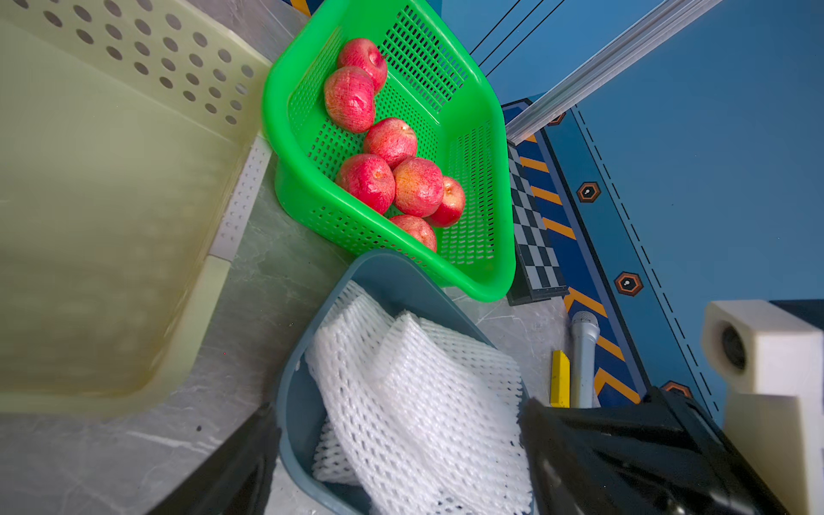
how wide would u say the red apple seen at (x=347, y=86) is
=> 5.2 cm.
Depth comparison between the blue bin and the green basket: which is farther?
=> The green basket.
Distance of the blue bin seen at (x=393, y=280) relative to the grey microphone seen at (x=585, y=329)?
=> 45.7 cm.
